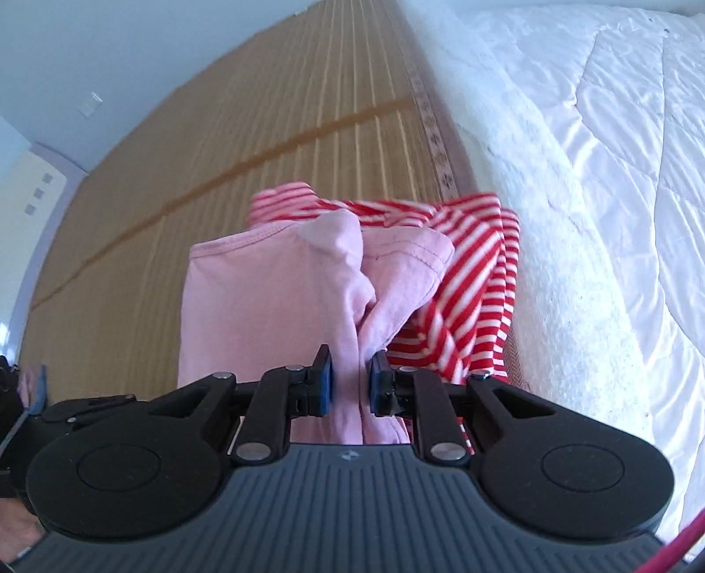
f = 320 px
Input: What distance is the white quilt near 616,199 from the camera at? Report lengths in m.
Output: 0.44
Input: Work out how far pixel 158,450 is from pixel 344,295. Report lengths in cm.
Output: 11
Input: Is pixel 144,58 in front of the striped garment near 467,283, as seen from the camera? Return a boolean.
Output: false
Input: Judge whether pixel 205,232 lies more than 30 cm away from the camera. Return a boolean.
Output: true
